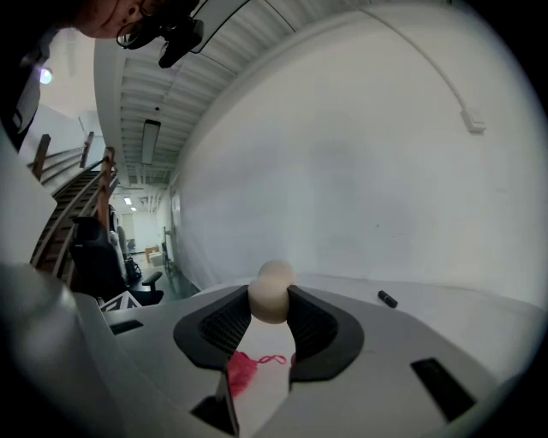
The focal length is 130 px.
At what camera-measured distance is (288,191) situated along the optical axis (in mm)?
629

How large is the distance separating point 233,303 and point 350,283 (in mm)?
514

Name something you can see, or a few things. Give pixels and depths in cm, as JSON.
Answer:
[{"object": "pale ball", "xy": [272, 291], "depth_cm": 9.5}]

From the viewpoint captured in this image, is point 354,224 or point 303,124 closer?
point 354,224

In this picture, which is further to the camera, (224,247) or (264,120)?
(224,247)

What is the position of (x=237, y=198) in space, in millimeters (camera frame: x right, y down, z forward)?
(-253, -149, 898)

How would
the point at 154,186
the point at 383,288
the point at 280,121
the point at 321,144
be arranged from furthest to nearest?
the point at 154,186 → the point at 280,121 → the point at 321,144 → the point at 383,288

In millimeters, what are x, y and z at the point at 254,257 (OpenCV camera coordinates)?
(-119, 249, 818)

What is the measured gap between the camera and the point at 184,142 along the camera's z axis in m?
1.927

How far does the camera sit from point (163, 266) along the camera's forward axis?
319.0cm

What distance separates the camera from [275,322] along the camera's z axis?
9.1cm

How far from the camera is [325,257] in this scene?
526 millimetres

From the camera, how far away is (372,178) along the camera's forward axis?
1.294 feet

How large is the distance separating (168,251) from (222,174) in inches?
144.30

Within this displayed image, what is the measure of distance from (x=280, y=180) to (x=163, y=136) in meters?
2.446

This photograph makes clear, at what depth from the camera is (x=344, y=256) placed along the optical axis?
0.475 metres

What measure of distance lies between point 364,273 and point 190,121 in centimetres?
256.8

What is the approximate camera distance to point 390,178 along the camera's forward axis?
1.159ft
